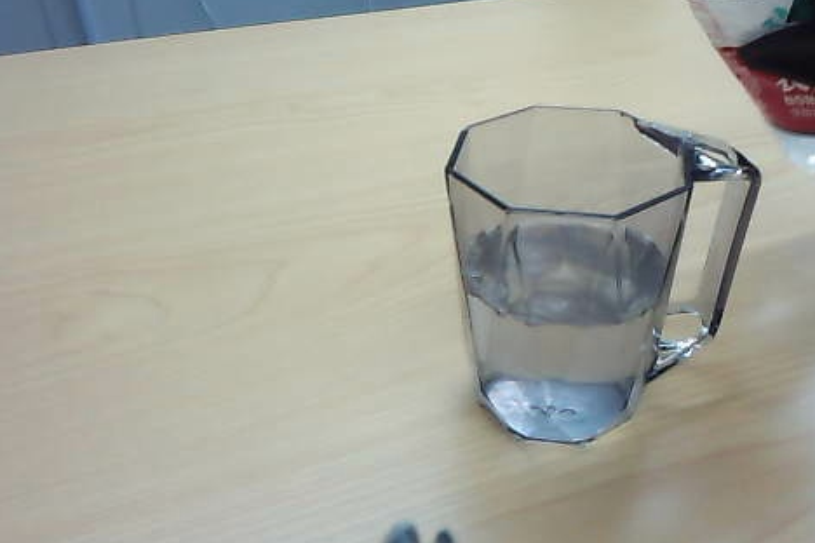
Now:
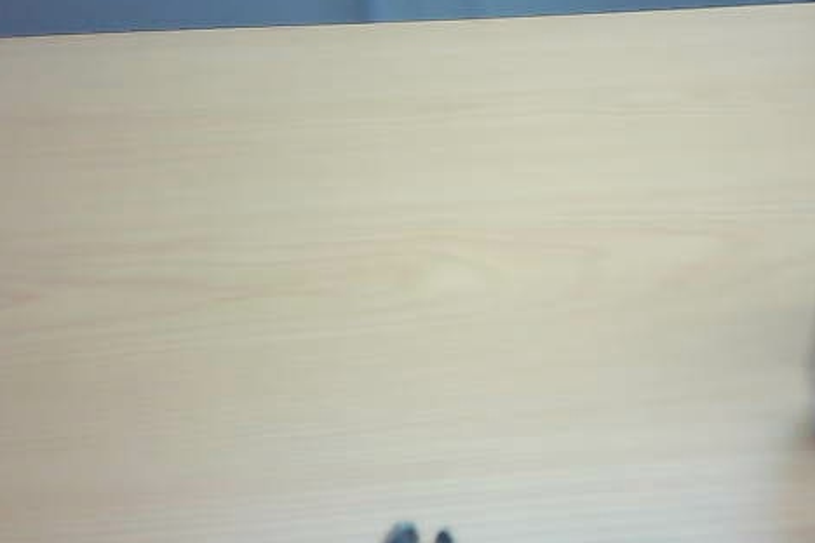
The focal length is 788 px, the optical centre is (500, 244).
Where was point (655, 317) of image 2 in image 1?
[337, 318]
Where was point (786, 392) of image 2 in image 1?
[456, 368]
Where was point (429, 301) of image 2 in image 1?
[93, 343]
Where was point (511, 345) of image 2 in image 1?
[182, 374]
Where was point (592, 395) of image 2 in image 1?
[267, 409]
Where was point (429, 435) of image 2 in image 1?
[83, 487]
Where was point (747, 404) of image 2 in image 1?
[419, 387]
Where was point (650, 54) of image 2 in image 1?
[350, 57]
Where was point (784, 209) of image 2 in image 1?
hidden
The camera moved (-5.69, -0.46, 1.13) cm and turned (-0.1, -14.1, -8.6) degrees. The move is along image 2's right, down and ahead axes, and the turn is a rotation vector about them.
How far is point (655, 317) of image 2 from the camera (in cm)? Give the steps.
In image 1: (337, 318)
Lens distortion: small
Corrected for the turn = (337, 318) rotated by (0.1, 14.1, 8.6) degrees = (524, 305)
Disparity in x = 524 - 655 = -131 px
Pixels from centre = 524 - 500 = 24 px
Depth = (focal length · move right - pixels from centre · move ahead) / disparity = (788 · (-5.69) - 24 · 1.13) / (-131) = (-4483.72 - 27.12) / (-131) = -4510.84 / (-131) = 34.4 cm
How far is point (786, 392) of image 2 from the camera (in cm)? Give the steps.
In image 1: (456, 368)
Lens distortion: small
Corrected for the turn = (456, 368) rotated by (0.1, 14.1, 8.6) degrees = (633, 375)
Disparity in x = 633 - 786 = -153 px
Pixels from centre = 633 - 500 = 133 px
Depth = (focal length · move right - pixels from centre · move ahead) / disparity = (788 · (-5.69) - 133 · 1.13) / (-153) = (-4483.72 - 150.29) / (-153) = -4634.01 / (-153) = 30.3 cm
